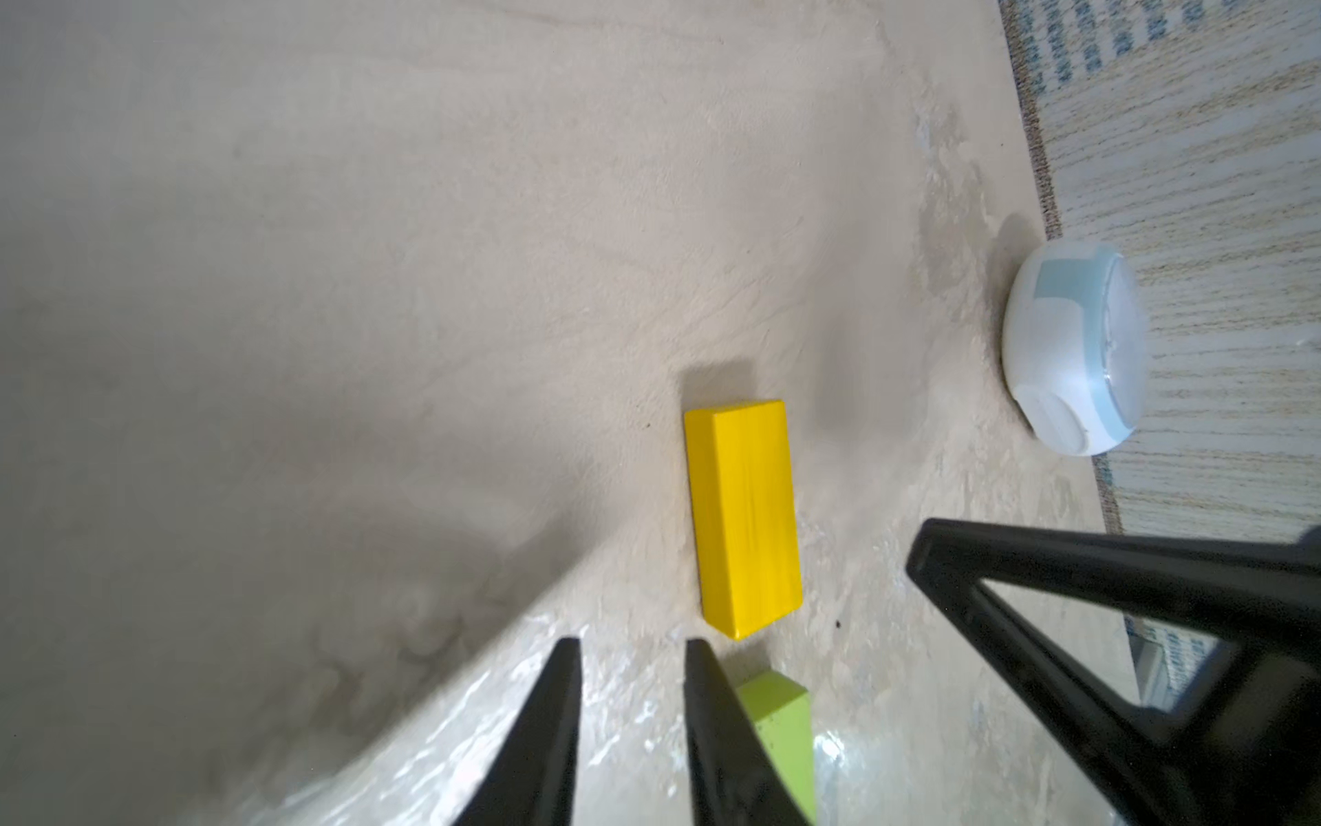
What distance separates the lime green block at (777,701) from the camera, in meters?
0.138 meters.
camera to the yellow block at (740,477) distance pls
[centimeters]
Somewhere near 12.9 centimeters.
